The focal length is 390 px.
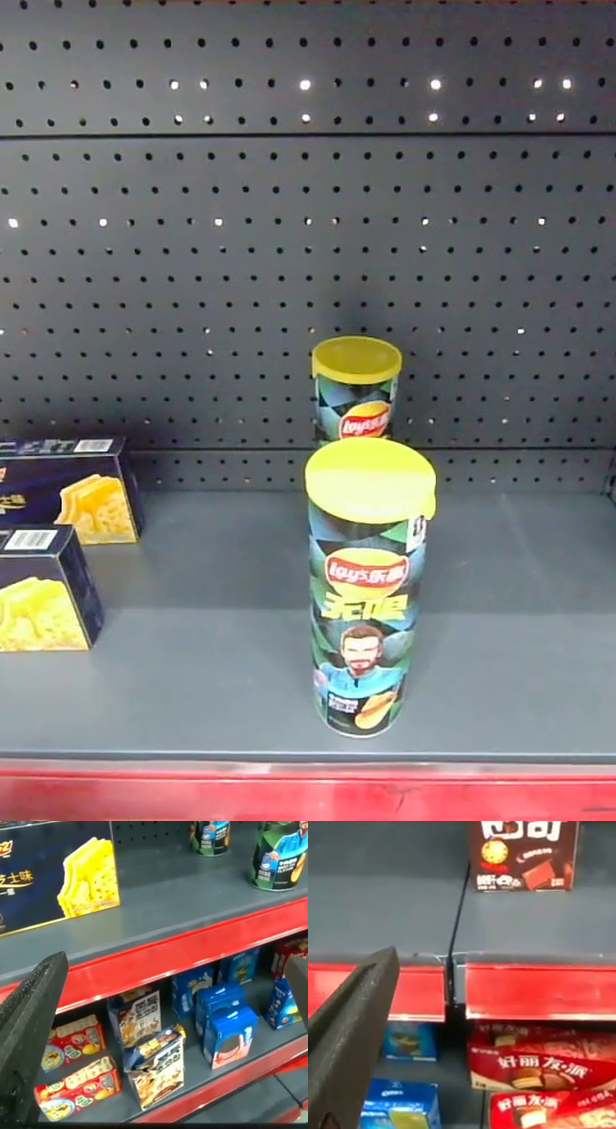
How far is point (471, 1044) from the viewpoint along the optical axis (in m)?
0.573

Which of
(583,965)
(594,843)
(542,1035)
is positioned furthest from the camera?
(542,1035)

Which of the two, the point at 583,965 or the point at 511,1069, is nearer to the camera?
the point at 583,965

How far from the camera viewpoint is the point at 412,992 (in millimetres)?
266

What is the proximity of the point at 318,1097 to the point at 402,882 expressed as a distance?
285mm

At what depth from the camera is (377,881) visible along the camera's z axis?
1.143 feet

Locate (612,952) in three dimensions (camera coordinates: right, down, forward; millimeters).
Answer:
(101, -15, 251)

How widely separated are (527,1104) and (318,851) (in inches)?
14.13

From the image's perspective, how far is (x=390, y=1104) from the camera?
478 mm

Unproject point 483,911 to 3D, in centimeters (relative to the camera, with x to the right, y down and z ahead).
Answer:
(1.7, -4.8, 29.9)

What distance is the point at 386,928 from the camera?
289 millimetres

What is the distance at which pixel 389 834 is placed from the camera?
0.432 m

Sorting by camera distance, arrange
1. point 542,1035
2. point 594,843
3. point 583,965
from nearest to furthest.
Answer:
point 583,965, point 594,843, point 542,1035

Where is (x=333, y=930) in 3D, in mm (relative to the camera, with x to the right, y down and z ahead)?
(-88, -31, 291)

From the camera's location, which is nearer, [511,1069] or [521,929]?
[521,929]

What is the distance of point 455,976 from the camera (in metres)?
0.258

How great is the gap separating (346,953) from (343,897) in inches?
3.13

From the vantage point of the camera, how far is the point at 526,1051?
54.7cm

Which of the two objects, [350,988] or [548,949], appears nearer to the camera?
[350,988]

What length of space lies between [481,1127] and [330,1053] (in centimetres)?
52.7

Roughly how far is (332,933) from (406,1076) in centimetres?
41.8

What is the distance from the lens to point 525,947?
10.18 inches

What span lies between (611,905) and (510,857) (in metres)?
0.088
